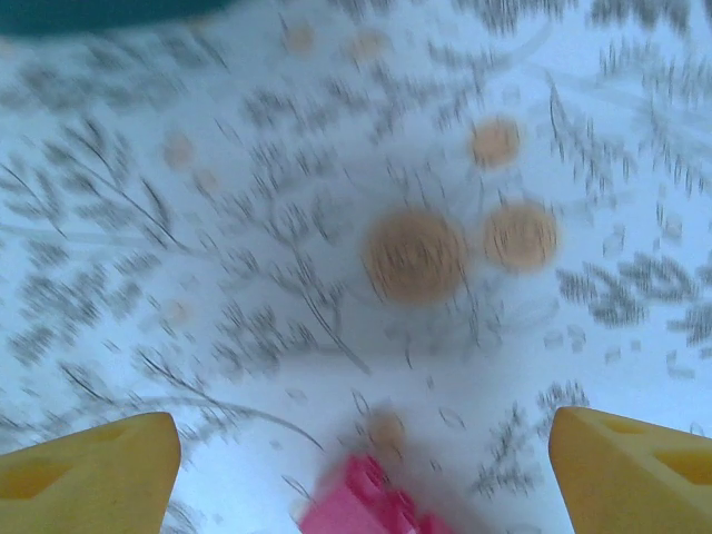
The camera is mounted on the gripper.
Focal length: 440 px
Which side of the image should the teal tray @ (x=46, y=19) move toward to become horizontally centred? right
When the teal tray @ (x=46, y=19) is moved to the pink lego @ (x=354, y=503), does it go right or left in the photo? right
To get to the teal tray @ (x=46, y=19), what vertical direction in the photo does the pink lego @ (x=354, y=503) need to move in? up
